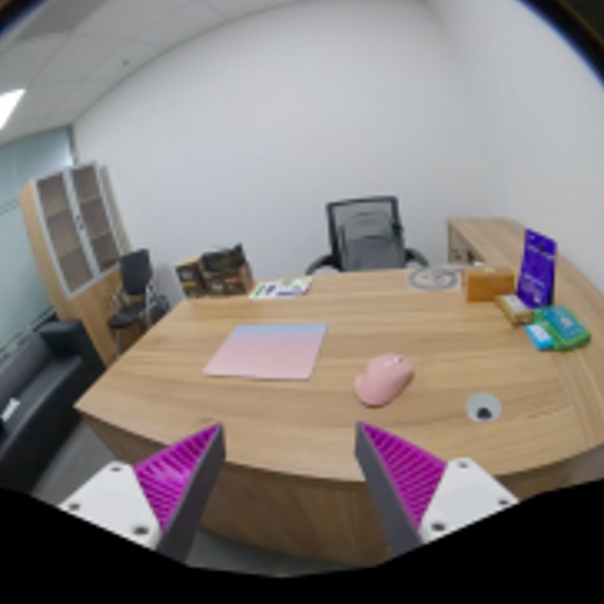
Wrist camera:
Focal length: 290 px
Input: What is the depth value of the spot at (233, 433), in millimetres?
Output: Roughly 455 millimetres from the viewpoint.
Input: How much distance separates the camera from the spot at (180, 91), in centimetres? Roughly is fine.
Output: It's 174 centimetres away.
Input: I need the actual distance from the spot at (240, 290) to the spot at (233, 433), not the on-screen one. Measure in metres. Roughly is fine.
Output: Looks like 0.63 metres.
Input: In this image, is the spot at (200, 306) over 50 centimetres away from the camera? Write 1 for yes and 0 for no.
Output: 1
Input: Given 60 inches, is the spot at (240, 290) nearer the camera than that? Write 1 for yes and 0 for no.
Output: 1
